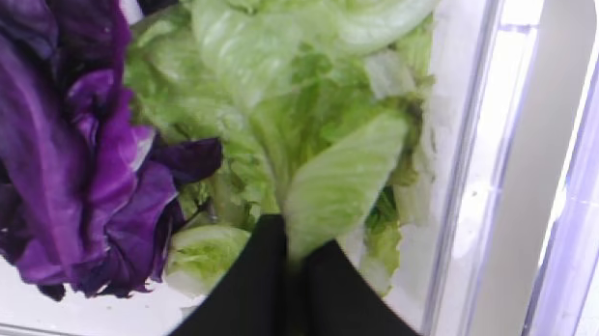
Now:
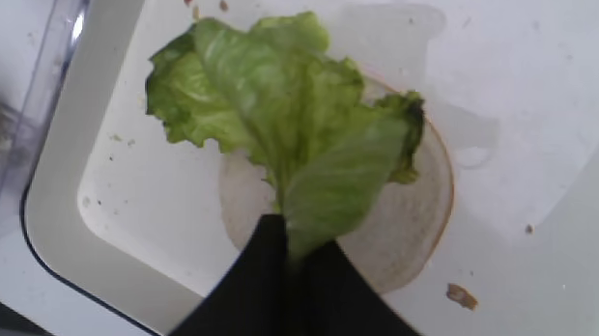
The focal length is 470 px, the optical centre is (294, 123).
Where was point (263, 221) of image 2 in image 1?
on the gripper
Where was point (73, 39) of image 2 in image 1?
out of view
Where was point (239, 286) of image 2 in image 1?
on the gripper
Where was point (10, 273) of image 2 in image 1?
out of view
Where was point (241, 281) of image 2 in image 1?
on the gripper
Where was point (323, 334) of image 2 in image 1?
on the gripper
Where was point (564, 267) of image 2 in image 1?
out of view
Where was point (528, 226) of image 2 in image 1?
out of view
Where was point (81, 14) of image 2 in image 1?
out of view
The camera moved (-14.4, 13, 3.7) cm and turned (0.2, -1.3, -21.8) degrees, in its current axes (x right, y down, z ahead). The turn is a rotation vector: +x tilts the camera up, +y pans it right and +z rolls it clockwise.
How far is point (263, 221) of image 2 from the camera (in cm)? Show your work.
In image 1: it moves with the camera, so can't triangulate
Estimated depth ~ 11.3 cm
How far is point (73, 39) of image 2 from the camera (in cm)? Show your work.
In image 1: out of view, so can't triangulate
Estimated depth ~ 18.3 cm
